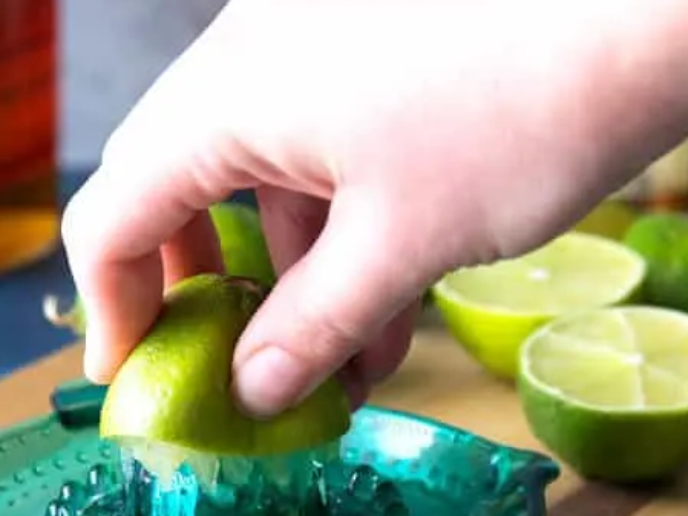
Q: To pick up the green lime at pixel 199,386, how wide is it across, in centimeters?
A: 5.0 centimeters
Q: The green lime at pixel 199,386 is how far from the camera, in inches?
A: 32.6 inches
